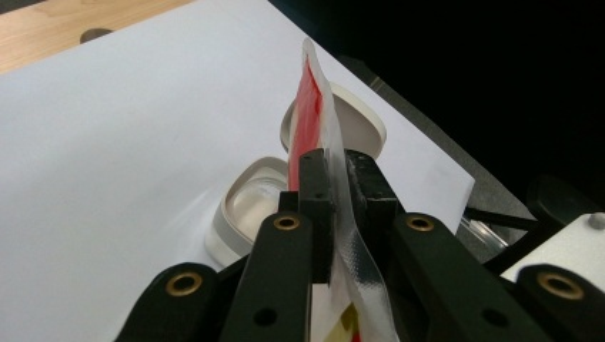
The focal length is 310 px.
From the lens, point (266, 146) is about 380 millimetres away.
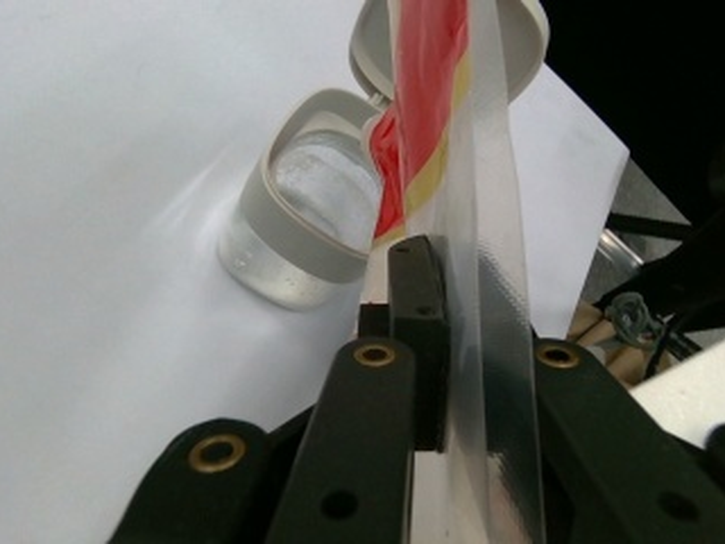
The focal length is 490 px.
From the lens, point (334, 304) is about 306 millimetres away.
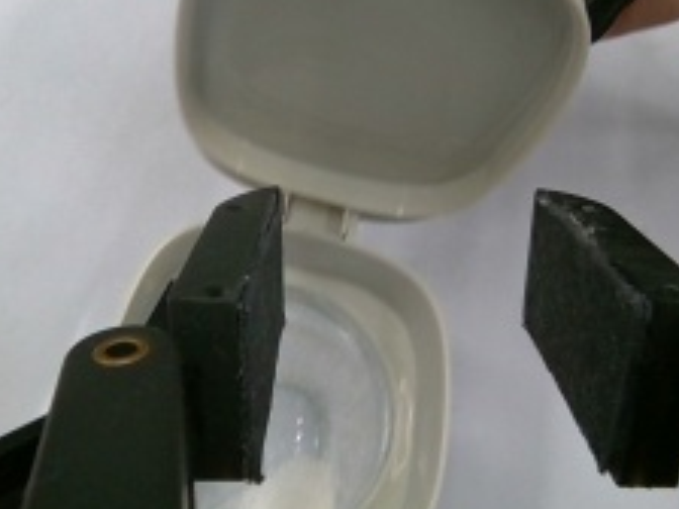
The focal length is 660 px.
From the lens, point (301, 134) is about 149 millimetres away.
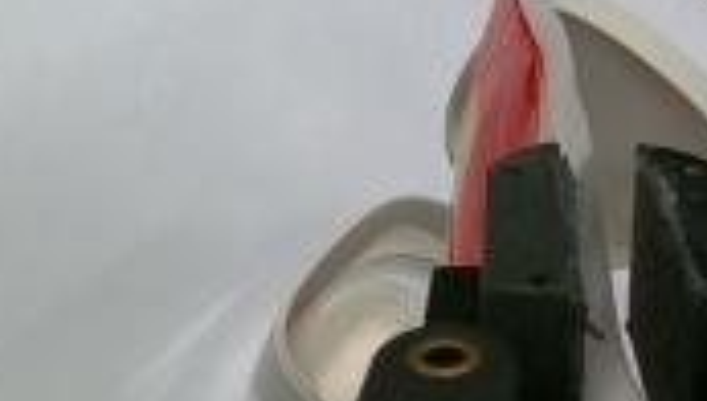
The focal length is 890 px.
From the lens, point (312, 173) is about 374 millimetres away.
